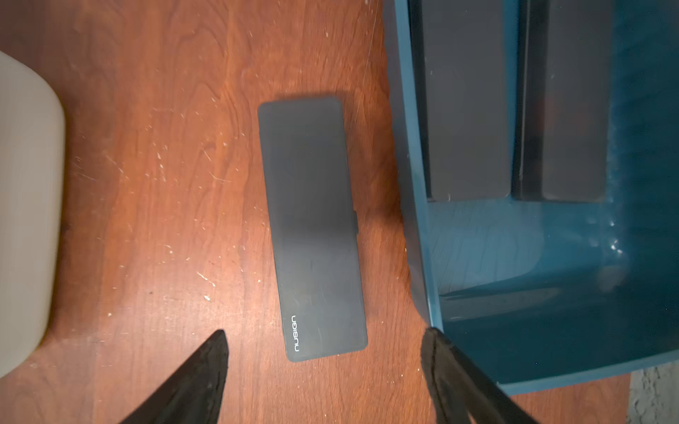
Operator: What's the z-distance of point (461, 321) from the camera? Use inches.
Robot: 8.5
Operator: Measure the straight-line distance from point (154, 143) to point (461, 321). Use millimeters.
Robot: 305
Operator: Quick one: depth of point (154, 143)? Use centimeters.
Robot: 19.9
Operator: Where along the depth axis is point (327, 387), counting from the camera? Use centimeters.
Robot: 22.2
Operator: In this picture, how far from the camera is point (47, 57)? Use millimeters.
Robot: 188
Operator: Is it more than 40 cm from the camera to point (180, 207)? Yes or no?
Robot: No.
